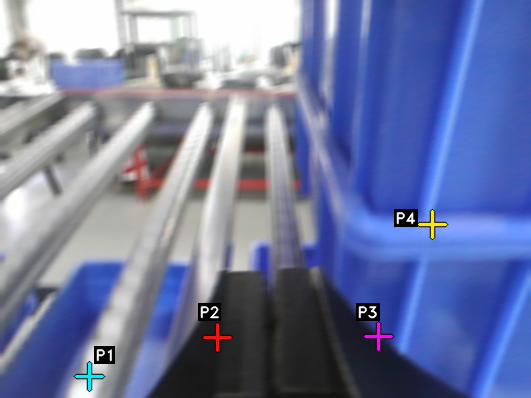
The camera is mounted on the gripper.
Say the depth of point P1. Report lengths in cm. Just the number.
32.0
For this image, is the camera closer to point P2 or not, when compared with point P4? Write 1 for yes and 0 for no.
1
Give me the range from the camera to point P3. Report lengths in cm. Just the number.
8.3
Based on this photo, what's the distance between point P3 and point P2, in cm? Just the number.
3.2
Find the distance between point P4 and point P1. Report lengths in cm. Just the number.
27.6
